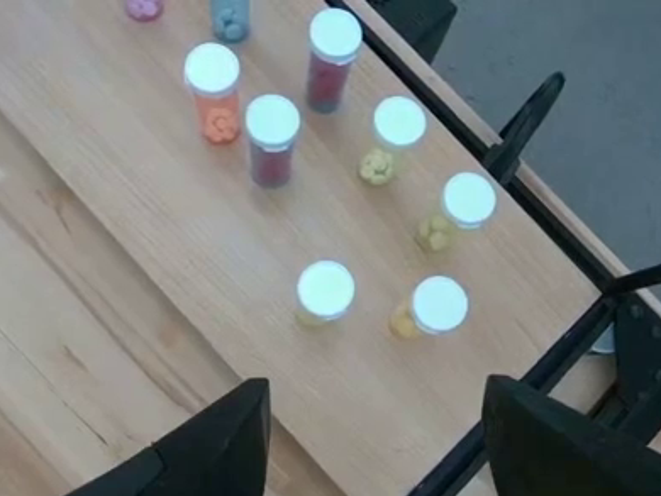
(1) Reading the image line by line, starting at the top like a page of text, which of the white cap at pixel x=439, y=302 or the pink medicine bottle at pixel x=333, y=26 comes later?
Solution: The white cap.
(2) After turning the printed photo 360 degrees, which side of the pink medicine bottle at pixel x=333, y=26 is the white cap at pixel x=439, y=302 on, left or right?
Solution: Right.
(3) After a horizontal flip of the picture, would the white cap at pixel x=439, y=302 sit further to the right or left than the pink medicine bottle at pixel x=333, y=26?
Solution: Left.
